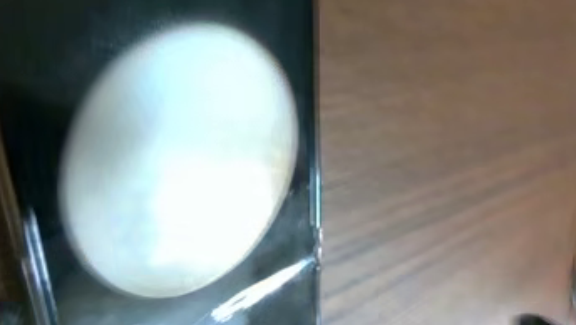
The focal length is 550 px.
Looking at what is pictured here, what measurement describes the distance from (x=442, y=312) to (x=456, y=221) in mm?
42

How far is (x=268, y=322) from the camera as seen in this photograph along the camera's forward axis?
0.131m

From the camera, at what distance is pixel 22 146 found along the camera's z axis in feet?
0.254

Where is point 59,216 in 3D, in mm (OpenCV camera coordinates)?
(-36, 9, 84)

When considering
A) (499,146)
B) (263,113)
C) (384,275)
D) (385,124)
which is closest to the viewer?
(263,113)

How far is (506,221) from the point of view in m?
0.251

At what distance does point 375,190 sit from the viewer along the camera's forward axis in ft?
0.540

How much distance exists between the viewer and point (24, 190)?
0.262 ft

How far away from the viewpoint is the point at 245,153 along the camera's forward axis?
10.9 centimetres

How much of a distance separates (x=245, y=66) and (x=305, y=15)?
0.059 ft

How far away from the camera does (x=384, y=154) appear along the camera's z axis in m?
0.163

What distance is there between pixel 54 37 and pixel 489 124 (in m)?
0.174

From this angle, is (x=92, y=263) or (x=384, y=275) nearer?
(x=92, y=263)

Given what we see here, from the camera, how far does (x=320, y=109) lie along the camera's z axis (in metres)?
0.137

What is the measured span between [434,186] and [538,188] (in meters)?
0.108

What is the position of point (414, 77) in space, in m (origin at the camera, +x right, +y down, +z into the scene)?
(0.038, -0.025, 0.163)

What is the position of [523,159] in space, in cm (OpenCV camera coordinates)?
(10.5, -0.1, 24.6)

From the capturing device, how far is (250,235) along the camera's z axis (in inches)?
4.60

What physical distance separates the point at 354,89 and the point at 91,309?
0.085 meters

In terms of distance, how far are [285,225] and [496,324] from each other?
7.98 inches

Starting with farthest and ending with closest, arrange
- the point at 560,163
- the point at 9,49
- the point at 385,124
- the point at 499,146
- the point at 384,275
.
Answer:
the point at 560,163, the point at 499,146, the point at 384,275, the point at 385,124, the point at 9,49
